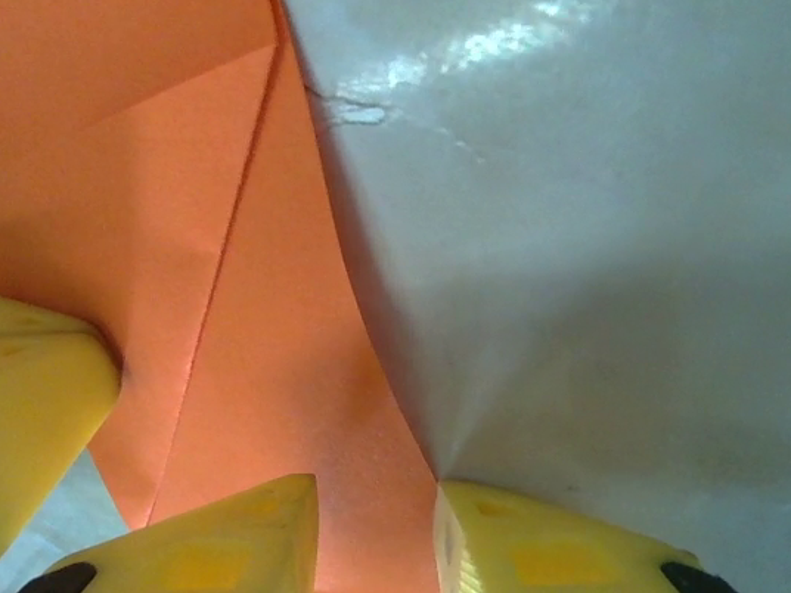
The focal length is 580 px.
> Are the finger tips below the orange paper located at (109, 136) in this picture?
yes
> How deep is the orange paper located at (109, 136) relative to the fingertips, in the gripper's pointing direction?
21 mm
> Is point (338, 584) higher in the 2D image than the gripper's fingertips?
no
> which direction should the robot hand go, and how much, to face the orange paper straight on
left: 41 mm; up: 54 mm
